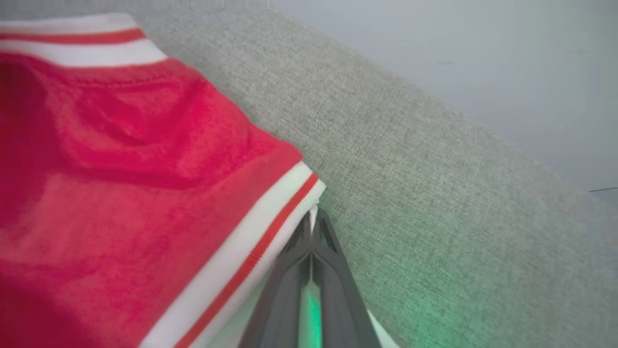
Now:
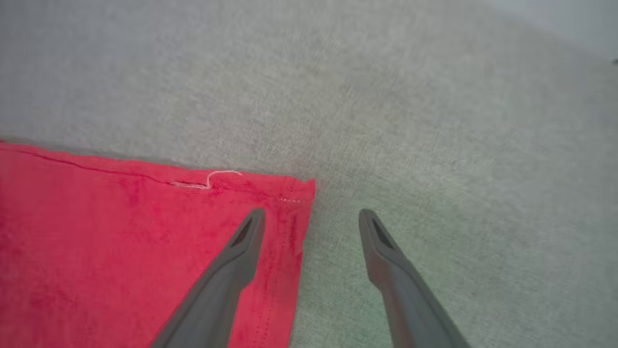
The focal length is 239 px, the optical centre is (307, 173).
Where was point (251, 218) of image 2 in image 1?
moved
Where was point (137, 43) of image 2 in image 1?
out of view
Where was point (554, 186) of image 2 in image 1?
out of view
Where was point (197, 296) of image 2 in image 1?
on the gripper
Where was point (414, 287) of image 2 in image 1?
on the gripper
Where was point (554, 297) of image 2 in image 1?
out of view
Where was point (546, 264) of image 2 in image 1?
out of view
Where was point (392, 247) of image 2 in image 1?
on the gripper
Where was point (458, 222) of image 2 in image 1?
out of view
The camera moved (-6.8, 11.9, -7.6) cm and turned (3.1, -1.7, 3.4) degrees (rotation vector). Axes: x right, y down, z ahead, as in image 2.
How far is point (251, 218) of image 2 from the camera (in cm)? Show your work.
In image 1: it moved, so can't triangulate
Depth by eye: about 9.5 cm
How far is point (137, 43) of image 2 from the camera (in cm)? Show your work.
In image 1: out of view, so can't triangulate
Depth by eye: about 16.2 cm
